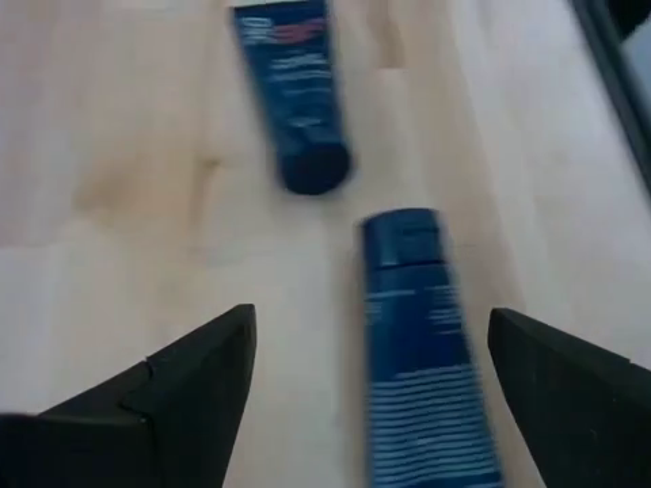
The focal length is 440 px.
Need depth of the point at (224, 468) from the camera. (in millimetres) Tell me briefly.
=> Depth: 87mm.
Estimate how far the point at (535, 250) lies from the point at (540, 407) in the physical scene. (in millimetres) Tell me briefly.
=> Somewhere around 97mm.
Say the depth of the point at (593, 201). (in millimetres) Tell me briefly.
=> The depth is 179mm.
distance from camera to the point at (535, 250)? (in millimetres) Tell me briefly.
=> About 168mm from the camera.
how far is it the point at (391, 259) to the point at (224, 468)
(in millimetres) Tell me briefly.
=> ~75mm
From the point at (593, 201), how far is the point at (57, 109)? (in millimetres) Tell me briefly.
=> Estimated: 220mm.
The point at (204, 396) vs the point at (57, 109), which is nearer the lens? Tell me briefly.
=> Going with the point at (204, 396).
